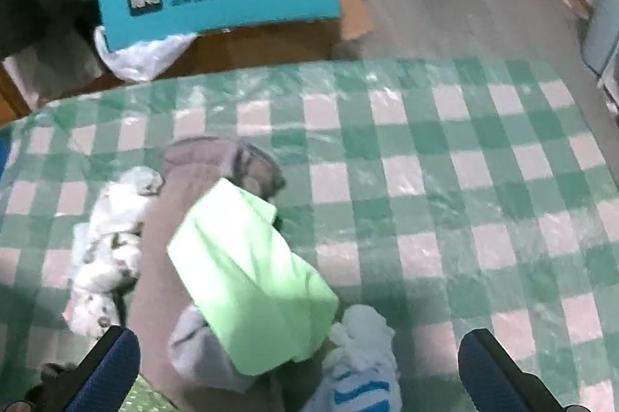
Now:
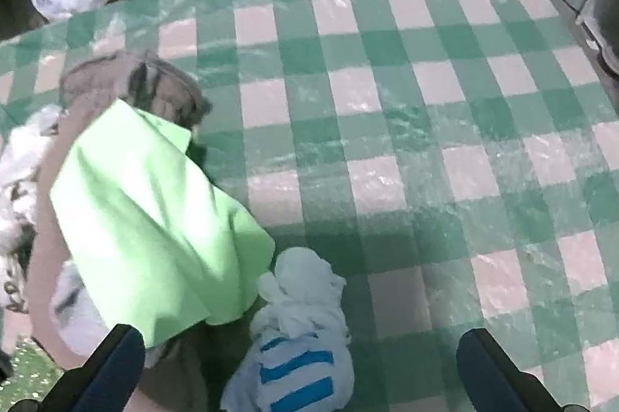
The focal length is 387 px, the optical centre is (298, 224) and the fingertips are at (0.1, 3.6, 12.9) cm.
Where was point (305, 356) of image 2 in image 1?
[369, 384]
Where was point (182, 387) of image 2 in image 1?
[265, 409]
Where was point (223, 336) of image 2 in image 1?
[298, 371]
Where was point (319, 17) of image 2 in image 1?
[375, 108]
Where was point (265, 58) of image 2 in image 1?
[330, 143]
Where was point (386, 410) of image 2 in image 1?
out of view
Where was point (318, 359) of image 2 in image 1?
[378, 386]
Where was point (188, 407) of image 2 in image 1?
out of view
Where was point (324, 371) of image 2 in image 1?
[383, 395]
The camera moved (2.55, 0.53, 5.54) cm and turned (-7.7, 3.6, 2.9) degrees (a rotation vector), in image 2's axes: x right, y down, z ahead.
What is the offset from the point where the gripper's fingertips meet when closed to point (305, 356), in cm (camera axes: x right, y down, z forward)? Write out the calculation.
In image 1: (369, 384)
Lens distortion: too large to triangulate
Depth by eye ≈ 14.2 cm
Right of the camera ≈ 0.3 cm
Down from the camera ≈ 5.1 cm
Offset = (right, down, depth) − fingertips = (0.3, 5.1, 14.2) − (0.1, 3.6, 12.9) = (0.2, 1.5, 1.3) cm
Is that point where the fingertips would close? maybe
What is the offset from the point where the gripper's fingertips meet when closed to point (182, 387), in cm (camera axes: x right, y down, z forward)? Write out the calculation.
In image 1: (265, 409)
Lens distortion: too large to triangulate
Depth by eye ≈ 16.2 cm
Right of the camera ≈ -5.4 cm
Down from the camera ≈ 7.6 cm
Offset = (right, down, depth) − fingertips = (-5.4, 7.6, 16.2) − (0.1, 3.6, 12.9) = (-5.5, 4.0, 3.3) cm
Is that point where the fingertips would close? no
